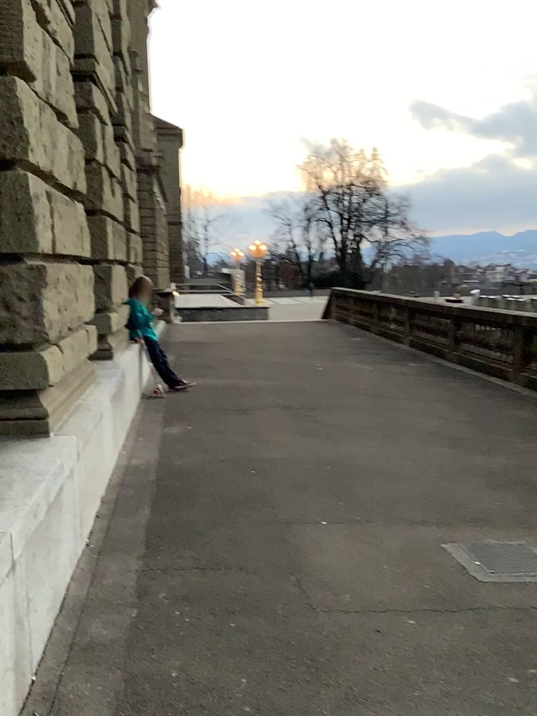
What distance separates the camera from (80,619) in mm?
3961

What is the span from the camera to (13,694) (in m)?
2.89

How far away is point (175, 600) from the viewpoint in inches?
166

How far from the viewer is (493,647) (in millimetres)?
3785

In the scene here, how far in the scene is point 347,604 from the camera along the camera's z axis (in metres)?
4.23

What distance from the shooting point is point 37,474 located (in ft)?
13.4

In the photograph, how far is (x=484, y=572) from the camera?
4693 mm

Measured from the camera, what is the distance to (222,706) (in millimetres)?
3231

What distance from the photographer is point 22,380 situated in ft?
15.5
